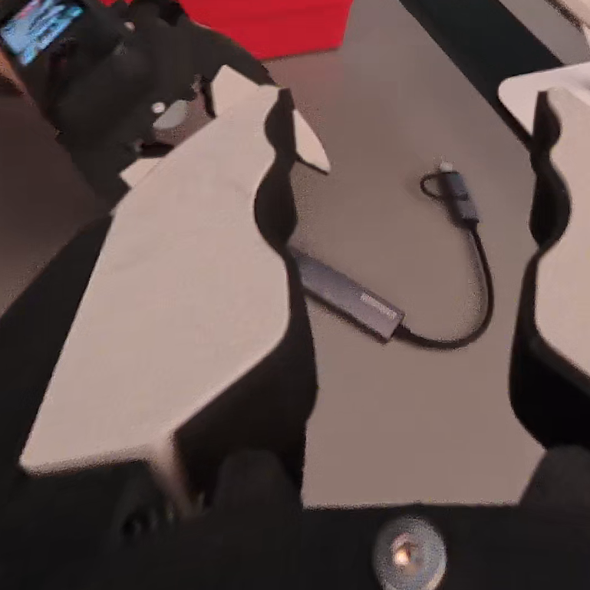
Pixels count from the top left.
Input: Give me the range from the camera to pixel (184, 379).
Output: 7.7cm
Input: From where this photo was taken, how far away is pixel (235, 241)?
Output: 9.1cm
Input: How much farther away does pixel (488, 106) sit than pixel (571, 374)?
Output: 44.9cm
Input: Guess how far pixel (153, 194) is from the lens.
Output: 10.2cm
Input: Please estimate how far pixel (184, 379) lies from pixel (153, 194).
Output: 3.6cm
